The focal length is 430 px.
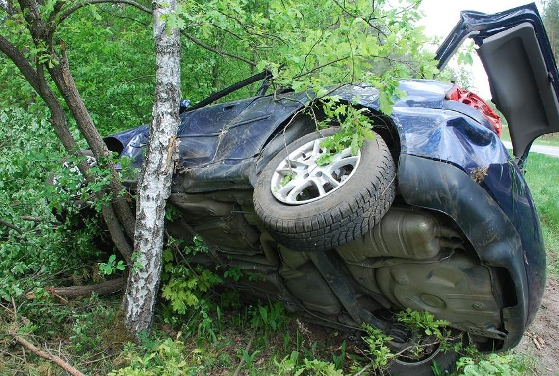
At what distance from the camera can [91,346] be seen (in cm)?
305

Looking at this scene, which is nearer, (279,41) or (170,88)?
(170,88)

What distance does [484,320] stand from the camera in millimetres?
2406

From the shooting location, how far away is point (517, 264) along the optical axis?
2125 mm

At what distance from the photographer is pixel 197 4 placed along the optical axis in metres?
3.17

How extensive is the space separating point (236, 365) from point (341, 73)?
217cm

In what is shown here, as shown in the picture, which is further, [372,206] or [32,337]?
[32,337]

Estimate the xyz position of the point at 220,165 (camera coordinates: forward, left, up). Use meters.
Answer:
(2.86, 0.39, 0.15)

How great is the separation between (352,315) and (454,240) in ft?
3.17

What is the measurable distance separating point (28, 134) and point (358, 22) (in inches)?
128

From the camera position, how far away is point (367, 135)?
214 cm

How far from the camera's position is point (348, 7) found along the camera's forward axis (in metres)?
2.75

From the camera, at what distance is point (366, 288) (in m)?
2.72

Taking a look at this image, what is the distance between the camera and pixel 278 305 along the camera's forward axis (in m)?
3.52

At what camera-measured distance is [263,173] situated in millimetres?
2570

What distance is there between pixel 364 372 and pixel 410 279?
1141 mm

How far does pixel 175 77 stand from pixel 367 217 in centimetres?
175

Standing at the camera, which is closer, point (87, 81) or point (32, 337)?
point (32, 337)

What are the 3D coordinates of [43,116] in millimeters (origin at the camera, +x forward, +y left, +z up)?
(4016, 2187, 667)

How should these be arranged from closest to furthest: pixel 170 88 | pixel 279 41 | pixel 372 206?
pixel 372 206, pixel 170 88, pixel 279 41

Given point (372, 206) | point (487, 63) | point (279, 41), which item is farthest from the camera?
point (279, 41)

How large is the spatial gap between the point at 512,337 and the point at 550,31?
26320mm

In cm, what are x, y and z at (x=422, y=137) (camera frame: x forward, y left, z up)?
(220, -73, 26)
